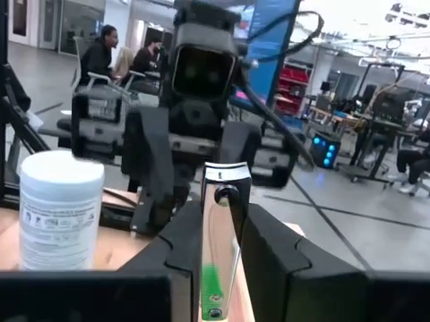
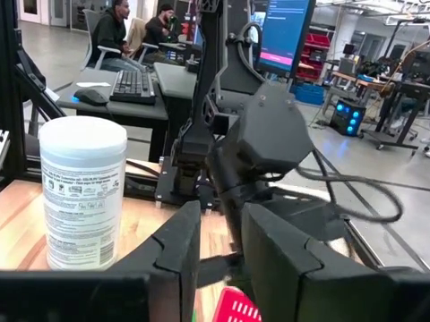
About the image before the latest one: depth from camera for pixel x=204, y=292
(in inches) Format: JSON {"answer_in": 4.5}
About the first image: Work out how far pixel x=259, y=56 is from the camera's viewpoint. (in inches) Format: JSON {"answer_in": 35.3}
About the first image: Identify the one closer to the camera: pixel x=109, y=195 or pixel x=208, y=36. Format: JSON {"answer": "pixel x=208, y=36"}
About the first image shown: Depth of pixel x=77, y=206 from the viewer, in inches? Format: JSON {"answer_in": 14.4}
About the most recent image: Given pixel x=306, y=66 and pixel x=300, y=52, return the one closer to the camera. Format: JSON {"answer": "pixel x=300, y=52"}
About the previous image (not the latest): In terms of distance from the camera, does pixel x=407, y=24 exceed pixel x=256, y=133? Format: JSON {"answer": true}
